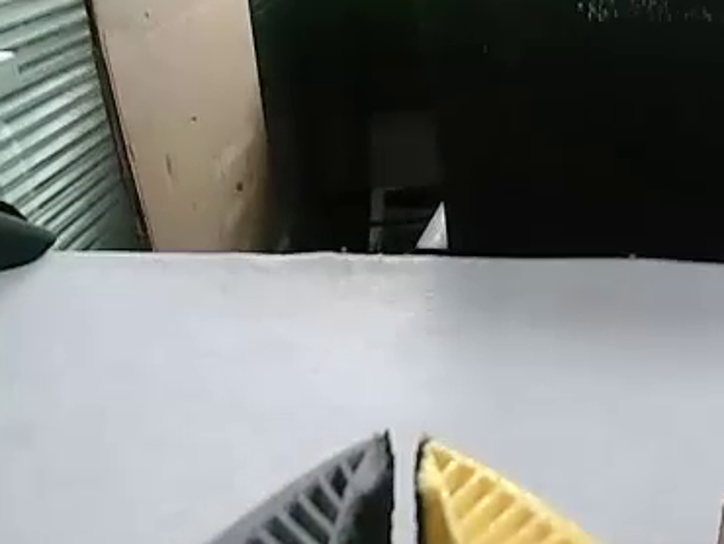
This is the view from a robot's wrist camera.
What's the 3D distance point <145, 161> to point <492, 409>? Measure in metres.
1.044 m.
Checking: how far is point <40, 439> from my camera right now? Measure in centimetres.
37.9 cm.
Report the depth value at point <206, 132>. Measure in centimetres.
150.8 cm.
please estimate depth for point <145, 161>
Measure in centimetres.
131.9 cm.
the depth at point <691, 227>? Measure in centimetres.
62.9 cm.
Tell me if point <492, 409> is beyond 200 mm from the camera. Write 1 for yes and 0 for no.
1
